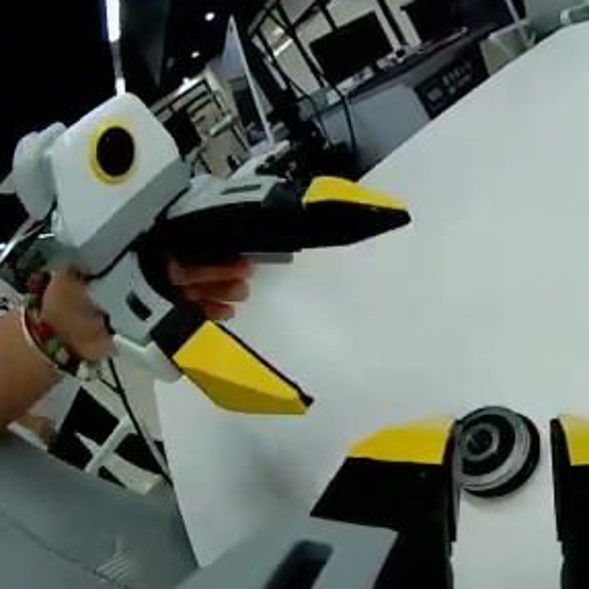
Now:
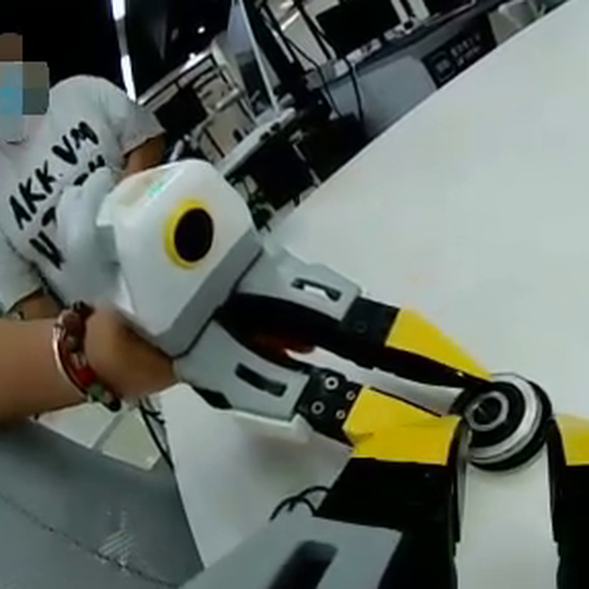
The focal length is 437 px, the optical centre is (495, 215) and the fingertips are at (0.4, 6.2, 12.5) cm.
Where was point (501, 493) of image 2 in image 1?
[494, 519]
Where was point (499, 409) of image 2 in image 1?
[490, 440]
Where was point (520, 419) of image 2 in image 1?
[511, 449]
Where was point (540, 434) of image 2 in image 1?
[531, 463]
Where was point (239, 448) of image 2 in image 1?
[242, 475]
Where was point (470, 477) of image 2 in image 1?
[464, 501]
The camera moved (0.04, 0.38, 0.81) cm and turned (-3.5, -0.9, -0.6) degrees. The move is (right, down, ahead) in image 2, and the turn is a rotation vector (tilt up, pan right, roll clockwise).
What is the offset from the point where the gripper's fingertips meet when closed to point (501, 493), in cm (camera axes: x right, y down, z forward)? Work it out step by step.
Match in image 1: (494, 519)
Lens distortion: too large to triangulate
Depth by eye ≈ 14.9 cm
Right of the camera ≈ 0.3 cm
Down from the camera ≈ 11.1 cm
Offset = (right, down, depth) - fingertips = (0.3, 11.1, 14.9) - (0.4, 6.2, 12.5) = (-0.1, 4.9, 2.4) cm
Would the fingertips close on that exact spot? no
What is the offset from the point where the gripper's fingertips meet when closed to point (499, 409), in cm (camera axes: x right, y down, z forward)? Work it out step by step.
Match in image 1: (490, 440)
Lens distortion: too large to triangulate
Depth by eye ≈ 16.4 cm
Right of the camera ≈ 0.2 cm
Down from the camera ≈ 7.8 cm
Offset = (right, down, depth) - fingertips = (0.2, 7.8, 16.4) - (0.4, 6.2, 12.5) = (-0.2, 1.6, 3.9) cm
Would the fingertips close on that exact spot? no
